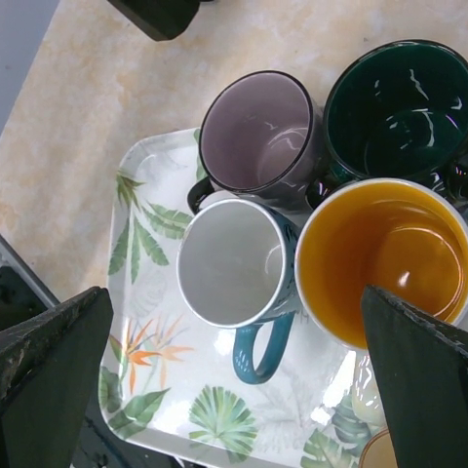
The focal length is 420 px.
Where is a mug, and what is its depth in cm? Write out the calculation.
Position in the image: (236, 251)
Endpoints: (236, 198), (240, 379)
Size in pixels = sqrt((240 - 236)^2 + (379 - 198)^2) = 181 px
Physical size ≈ 11.7 cm
Depth = focal length * physical size / size in pixels = 420 * 11.7 / 181 = 27.1 cm
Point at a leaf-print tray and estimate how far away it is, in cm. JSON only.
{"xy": [178, 407], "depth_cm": 39.8}
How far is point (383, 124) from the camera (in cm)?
31.7
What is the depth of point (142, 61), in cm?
48.9
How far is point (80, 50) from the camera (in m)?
0.549
